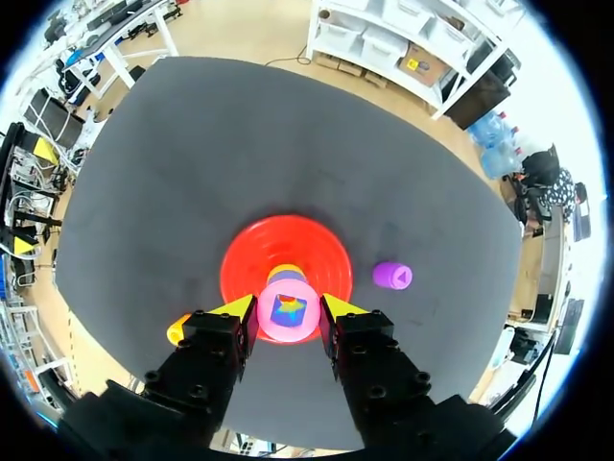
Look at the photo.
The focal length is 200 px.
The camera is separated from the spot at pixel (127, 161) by 27.0 cm.
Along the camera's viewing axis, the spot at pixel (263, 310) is 10.6 cm out.
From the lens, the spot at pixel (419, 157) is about 30.0 cm away.
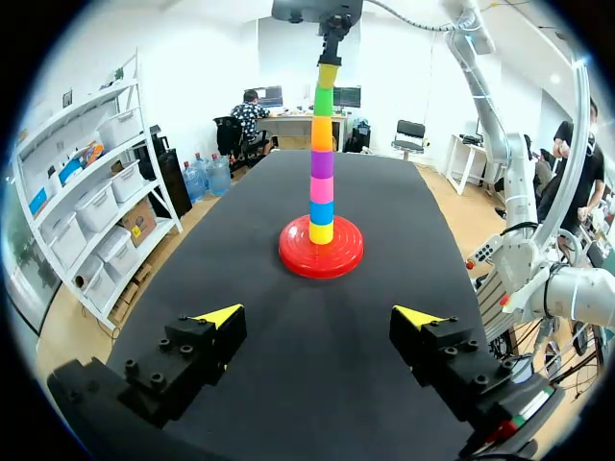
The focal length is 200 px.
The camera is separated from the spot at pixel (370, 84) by 219.9 cm.
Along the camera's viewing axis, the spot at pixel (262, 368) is 23.1 cm out.
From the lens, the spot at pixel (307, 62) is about 218.7 cm away.
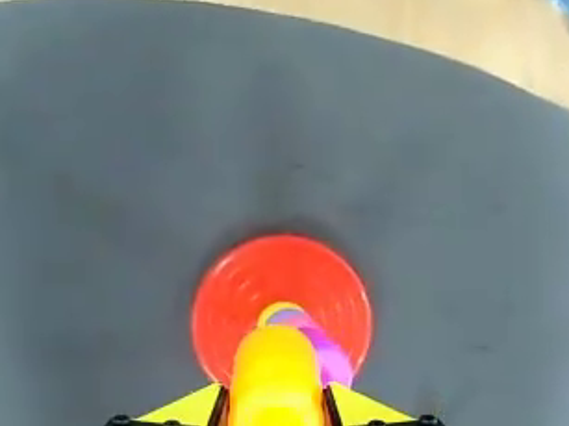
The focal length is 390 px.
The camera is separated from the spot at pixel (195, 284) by 36.5 cm.
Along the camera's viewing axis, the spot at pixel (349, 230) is 38.6 cm out.
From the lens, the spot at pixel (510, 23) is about 127.4 cm away.
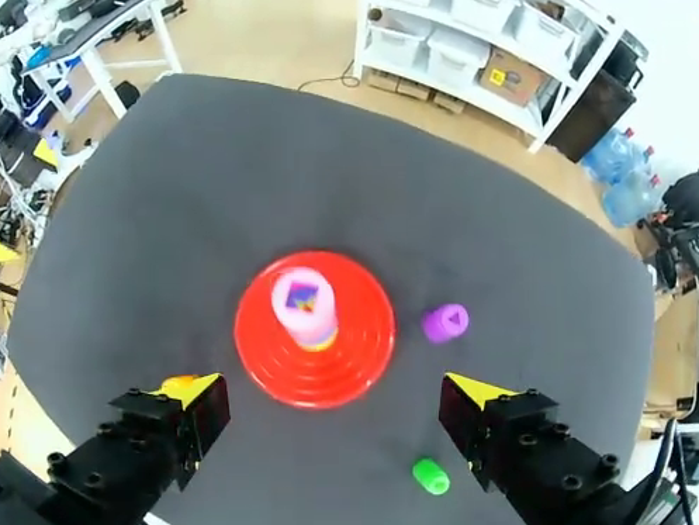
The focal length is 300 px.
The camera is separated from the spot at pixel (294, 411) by 28.7 cm.
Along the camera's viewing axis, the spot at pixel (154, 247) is 34.0 cm out.
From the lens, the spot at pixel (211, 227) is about 35.4 cm away.
